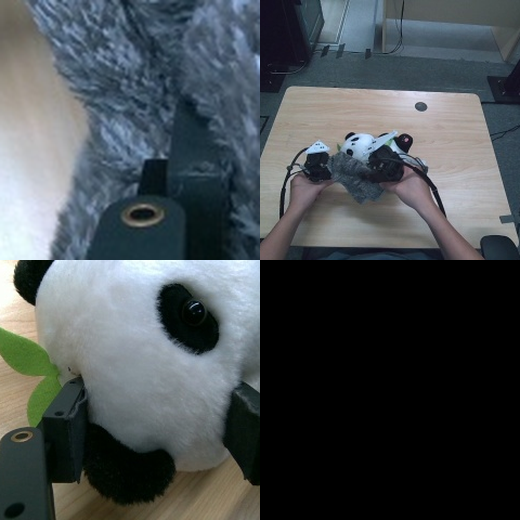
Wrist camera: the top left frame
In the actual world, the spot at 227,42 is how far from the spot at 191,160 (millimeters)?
Around 19mm.
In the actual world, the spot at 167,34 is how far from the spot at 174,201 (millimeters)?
Around 34mm.
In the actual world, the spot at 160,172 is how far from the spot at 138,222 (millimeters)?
Around 18mm.
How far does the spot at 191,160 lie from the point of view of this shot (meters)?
The camera is 0.080m from the spot at 191,160.
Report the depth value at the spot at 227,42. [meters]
0.081m, roughly.
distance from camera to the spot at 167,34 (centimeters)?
About 9.7cm from the camera.
